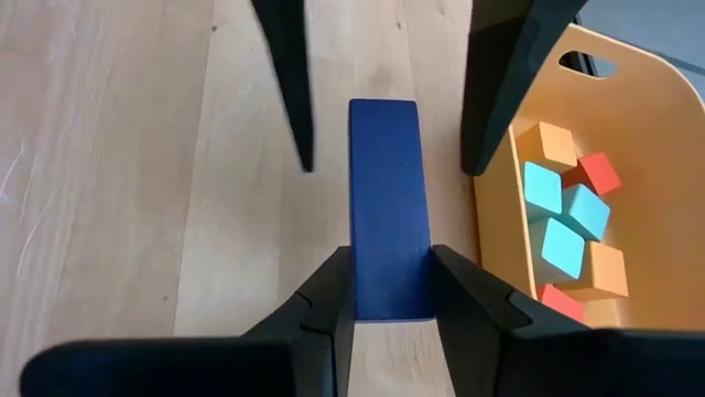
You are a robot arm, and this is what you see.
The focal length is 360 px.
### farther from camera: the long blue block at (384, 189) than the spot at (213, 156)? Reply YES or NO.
NO.

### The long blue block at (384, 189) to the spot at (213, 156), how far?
Roughly 12.0cm.

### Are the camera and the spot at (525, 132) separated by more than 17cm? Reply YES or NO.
YES.

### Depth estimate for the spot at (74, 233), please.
Roughly 16.1cm.

